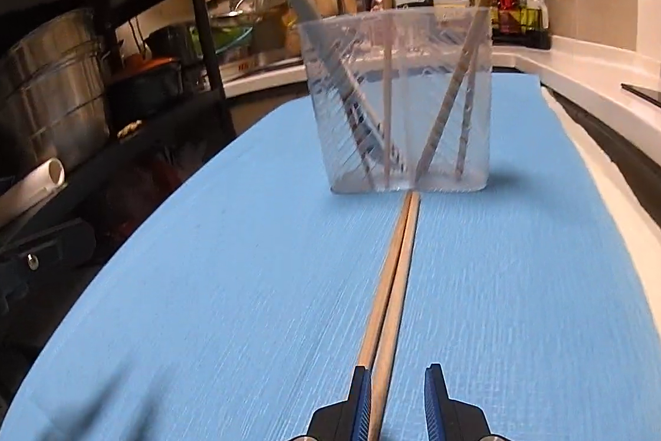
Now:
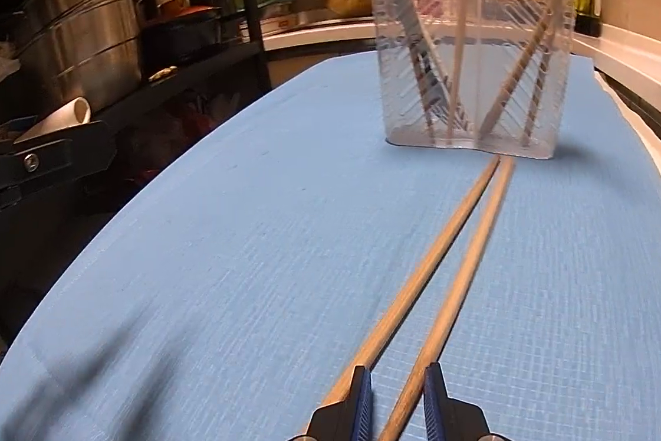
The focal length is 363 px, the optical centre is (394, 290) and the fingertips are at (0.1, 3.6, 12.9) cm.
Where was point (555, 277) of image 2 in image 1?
[475, 307]
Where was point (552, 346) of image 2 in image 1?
[467, 370]
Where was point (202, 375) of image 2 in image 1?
[179, 415]
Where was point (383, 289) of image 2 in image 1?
[322, 334]
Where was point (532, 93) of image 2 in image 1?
[460, 132]
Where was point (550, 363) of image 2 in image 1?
[464, 385]
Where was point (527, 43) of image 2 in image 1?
[447, 88]
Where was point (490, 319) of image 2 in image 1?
[412, 351]
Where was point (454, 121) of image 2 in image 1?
[390, 164]
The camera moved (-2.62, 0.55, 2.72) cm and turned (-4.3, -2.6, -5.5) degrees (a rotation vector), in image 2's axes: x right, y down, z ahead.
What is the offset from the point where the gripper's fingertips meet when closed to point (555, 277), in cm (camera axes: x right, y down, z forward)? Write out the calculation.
Same point in image 1: (475, 307)
Lens distortion: too large to triangulate
Depth by eye ~ 16.4 cm
Right of the camera ~ 7.8 cm
Down from the camera ~ -0.6 cm
Offset = (right, down, depth) - fingertips = (7.8, -0.6, 16.4) - (0.1, 3.6, 12.9) = (7.7, -4.2, 3.5) cm
Between the fingers? no
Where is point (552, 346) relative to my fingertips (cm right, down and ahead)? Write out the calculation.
Same point in image 1: (467, 370)
Lens distortion: too large to triangulate
Depth by eye ~ 13.7 cm
Right of the camera ~ 6.4 cm
Down from the camera ~ 2.3 cm
Offset = (right, down, depth) - fingertips = (6.4, 2.3, 13.7) - (0.1, 3.6, 12.9) = (6.3, -1.3, 0.8) cm
Between the fingers? no
